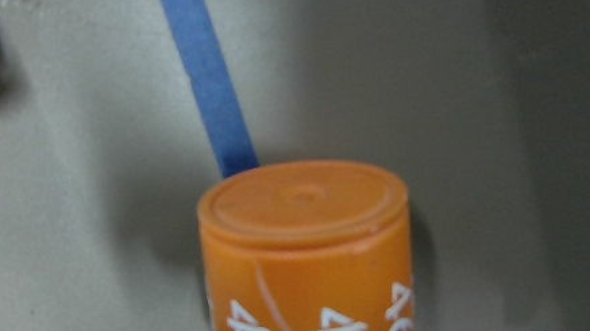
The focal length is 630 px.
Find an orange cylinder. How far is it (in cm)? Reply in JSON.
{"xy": [308, 265], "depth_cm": 11.9}
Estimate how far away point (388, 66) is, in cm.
15.7
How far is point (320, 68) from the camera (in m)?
0.157
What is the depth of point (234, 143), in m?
0.161
